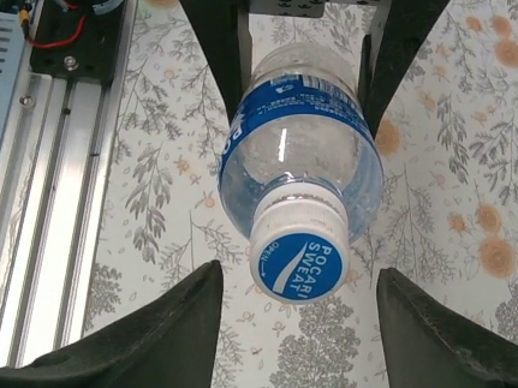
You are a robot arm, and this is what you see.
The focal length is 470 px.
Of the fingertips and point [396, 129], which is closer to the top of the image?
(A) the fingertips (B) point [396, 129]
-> (B)
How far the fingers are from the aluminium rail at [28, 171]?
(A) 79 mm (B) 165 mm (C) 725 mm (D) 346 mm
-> (D)
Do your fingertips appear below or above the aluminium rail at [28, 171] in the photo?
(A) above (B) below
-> (B)
